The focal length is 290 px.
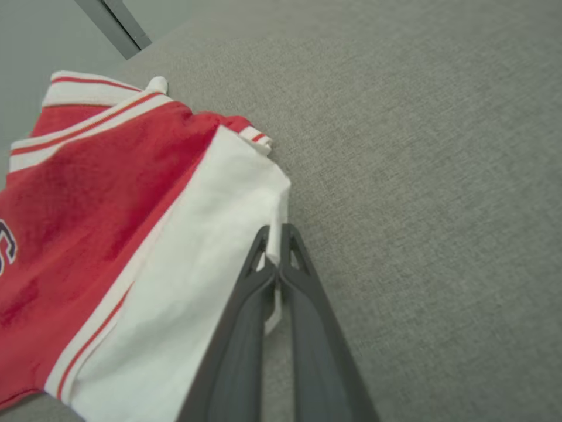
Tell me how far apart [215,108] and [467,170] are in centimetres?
15.1

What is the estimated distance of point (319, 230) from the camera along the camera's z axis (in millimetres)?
129

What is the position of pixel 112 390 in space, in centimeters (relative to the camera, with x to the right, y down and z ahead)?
(-6.8, 7.3, 11.2)

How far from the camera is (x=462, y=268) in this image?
108mm

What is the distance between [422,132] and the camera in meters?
0.136

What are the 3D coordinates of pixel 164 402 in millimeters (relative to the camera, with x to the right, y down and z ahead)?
(-44, 72, 105)

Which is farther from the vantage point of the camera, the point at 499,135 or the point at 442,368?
the point at 499,135

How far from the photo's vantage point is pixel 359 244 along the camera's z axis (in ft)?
0.400

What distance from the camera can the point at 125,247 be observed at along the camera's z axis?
0.480 ft

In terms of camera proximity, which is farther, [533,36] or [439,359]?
[533,36]

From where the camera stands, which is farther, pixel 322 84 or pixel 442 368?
pixel 322 84

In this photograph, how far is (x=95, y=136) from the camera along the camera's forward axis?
14.3 centimetres

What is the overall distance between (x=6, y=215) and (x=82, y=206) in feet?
0.157

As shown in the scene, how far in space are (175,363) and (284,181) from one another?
3.34 inches

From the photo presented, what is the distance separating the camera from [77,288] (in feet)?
0.471

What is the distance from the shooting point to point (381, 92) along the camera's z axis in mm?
154

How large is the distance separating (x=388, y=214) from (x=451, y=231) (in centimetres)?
2.4

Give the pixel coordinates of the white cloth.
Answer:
[220,234]
